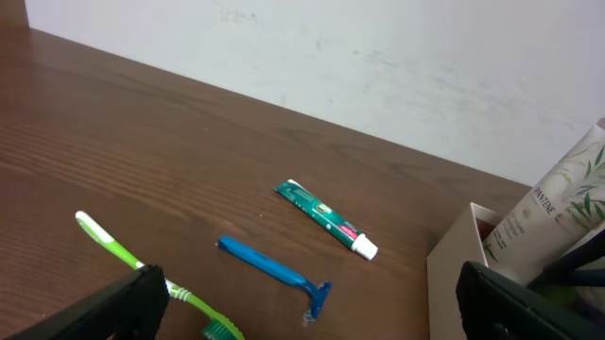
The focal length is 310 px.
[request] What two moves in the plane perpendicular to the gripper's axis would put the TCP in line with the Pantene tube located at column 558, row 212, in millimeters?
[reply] 197 millimeters to the right / 61 millimeters down.
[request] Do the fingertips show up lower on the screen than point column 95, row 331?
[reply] No.
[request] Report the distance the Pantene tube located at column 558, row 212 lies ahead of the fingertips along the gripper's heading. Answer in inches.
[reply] Approximately 5.0 inches.
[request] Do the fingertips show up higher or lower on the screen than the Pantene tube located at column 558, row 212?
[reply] Lower.
